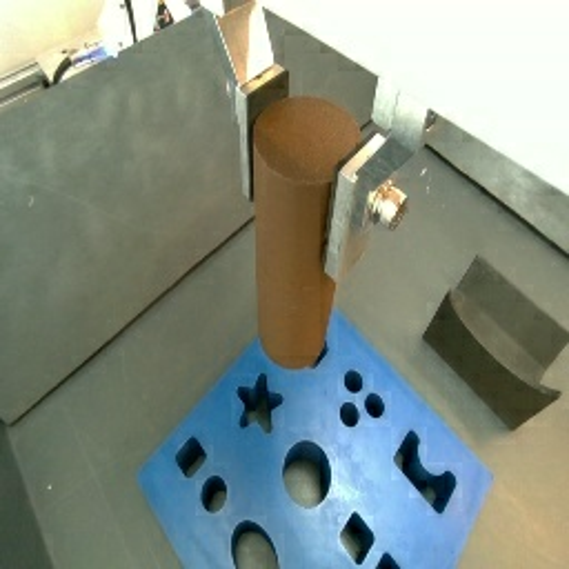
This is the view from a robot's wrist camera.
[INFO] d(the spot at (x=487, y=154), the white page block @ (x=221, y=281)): Not visible
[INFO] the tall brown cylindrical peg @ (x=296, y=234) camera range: 13.3 centimeters
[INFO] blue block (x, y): (x=336, y=501)
